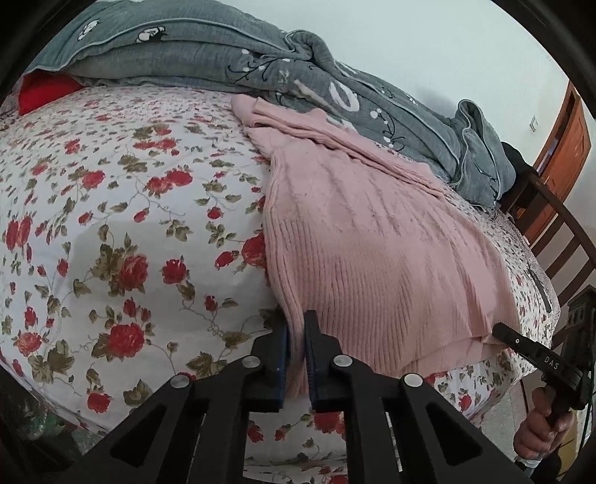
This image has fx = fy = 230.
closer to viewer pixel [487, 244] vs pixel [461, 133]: pixel [487, 244]
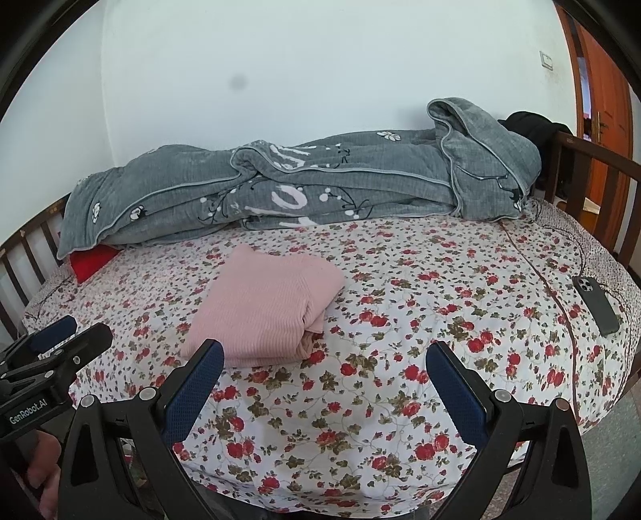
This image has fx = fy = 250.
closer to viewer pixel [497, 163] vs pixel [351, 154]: pixel [497, 163]
